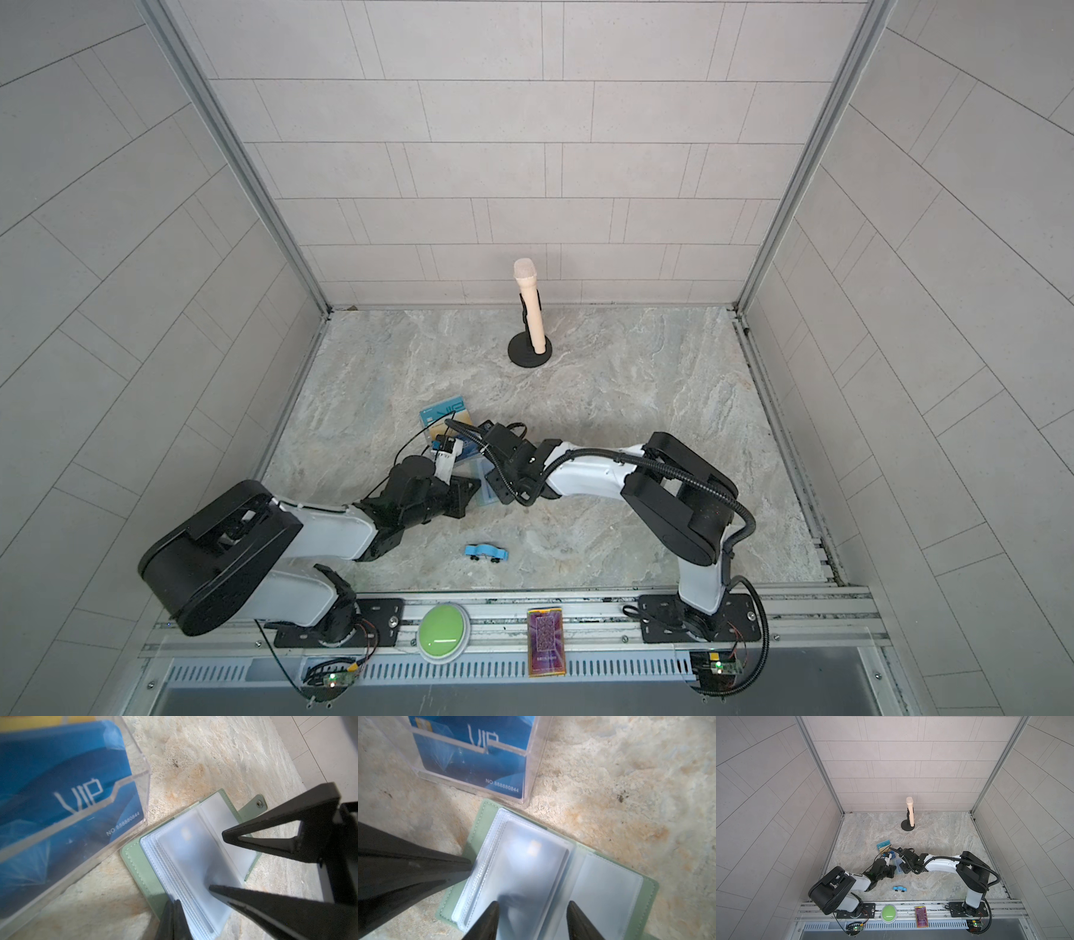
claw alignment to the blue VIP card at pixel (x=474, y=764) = left: 3.9 cm; up: 9.0 cm
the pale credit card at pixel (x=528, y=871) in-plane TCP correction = left: 0.0 cm; up: 2.1 cm
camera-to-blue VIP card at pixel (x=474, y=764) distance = 9.1 cm
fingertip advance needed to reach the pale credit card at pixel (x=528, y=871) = 1.4 cm
